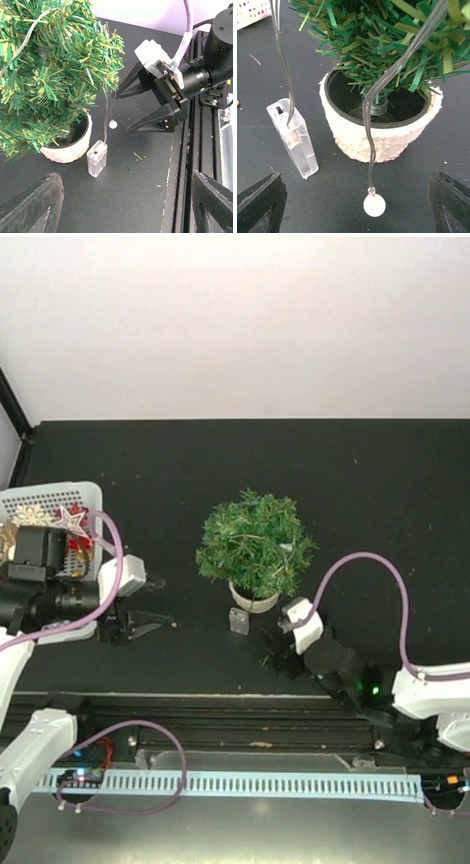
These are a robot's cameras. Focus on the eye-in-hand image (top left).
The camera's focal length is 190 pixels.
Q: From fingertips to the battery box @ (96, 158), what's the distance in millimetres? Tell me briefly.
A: My estimate: 199 millimetres.
